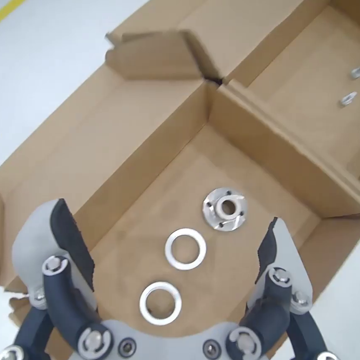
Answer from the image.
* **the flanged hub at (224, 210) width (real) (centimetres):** 5.6
